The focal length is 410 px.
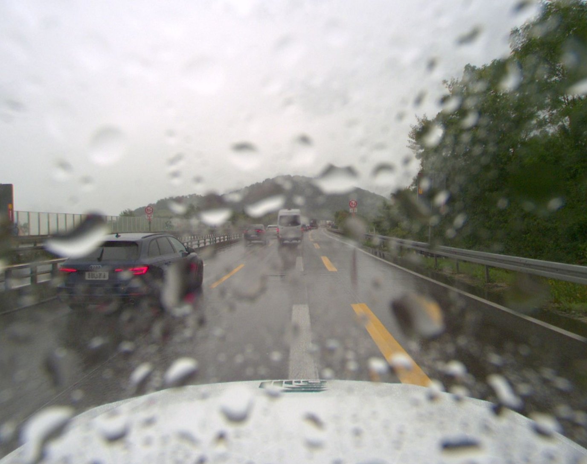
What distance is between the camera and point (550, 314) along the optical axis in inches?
322

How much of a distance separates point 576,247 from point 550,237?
57.2 inches

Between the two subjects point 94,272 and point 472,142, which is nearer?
point 94,272

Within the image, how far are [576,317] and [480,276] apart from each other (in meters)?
4.79

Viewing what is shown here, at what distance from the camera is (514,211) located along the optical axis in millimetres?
16378

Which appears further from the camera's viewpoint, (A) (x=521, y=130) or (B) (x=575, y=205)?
(A) (x=521, y=130)

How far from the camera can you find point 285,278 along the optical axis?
29787 mm

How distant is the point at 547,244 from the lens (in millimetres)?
14362

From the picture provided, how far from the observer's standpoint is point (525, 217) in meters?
16.3

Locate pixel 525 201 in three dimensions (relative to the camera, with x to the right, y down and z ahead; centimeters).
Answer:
(879, -116, 1582)

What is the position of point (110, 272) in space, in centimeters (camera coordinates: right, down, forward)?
(-281, 61, 632)

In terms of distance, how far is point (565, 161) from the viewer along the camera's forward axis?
13982 mm

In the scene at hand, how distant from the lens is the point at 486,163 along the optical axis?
64.2ft

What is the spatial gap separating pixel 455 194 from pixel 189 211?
2333 centimetres

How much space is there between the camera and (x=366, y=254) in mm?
37972

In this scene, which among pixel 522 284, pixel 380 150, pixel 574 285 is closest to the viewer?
pixel 574 285

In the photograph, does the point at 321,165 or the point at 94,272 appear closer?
the point at 94,272

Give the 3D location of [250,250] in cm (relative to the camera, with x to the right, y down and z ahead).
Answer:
(-341, 142, 3240)

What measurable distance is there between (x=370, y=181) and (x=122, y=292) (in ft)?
109

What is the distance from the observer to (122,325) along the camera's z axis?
20.9 feet

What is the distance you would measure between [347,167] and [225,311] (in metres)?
31.9

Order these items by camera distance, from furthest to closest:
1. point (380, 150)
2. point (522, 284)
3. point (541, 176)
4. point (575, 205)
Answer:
point (380, 150)
point (541, 176)
point (575, 205)
point (522, 284)

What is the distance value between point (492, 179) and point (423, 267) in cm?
591
